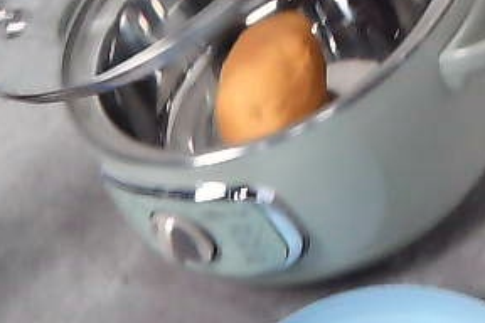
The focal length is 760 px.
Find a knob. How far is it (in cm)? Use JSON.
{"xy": [182, 238], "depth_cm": 40.0}
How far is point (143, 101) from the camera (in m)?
0.451
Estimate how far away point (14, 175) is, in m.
0.650
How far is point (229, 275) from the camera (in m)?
0.428
